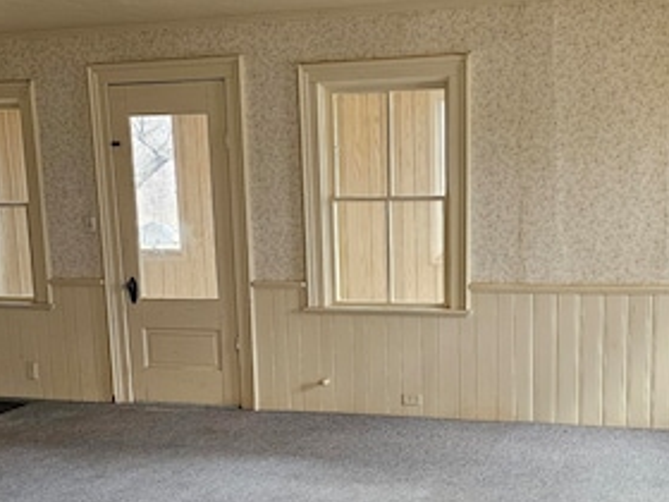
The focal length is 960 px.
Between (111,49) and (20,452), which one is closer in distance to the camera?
(20,452)

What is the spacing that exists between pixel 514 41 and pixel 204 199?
2185 millimetres

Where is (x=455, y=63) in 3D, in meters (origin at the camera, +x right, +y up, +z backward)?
(0.70, 1.06, -5.64)

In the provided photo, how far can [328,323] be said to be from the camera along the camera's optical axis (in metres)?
6.04

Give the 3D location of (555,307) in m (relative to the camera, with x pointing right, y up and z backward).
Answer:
(1.29, -0.33, -5.51)

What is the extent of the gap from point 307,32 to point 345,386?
7.08 ft

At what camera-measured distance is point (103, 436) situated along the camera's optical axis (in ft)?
18.7

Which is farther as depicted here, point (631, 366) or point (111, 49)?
point (111, 49)

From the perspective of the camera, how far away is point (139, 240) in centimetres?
649

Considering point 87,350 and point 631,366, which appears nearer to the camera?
point 631,366

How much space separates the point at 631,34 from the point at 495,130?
0.89 meters

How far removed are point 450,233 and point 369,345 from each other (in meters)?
0.88

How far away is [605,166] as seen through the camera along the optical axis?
17.6ft

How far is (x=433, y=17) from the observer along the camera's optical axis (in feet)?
18.7

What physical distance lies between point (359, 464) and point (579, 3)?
110 inches

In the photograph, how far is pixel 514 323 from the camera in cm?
561

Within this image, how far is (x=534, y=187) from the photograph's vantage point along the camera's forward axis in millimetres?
5531

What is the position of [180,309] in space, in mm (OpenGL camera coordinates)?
(-1005, -397, -6400)

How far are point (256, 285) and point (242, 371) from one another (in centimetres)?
58

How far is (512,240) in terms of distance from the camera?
559 cm

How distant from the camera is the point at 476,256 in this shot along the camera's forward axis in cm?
567
